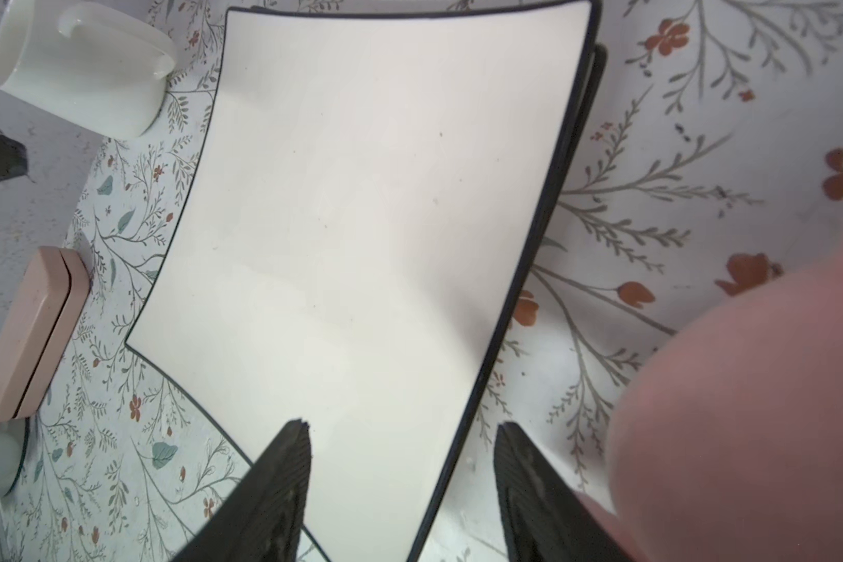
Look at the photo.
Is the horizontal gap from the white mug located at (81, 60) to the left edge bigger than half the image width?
no
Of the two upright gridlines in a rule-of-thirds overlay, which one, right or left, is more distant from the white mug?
right
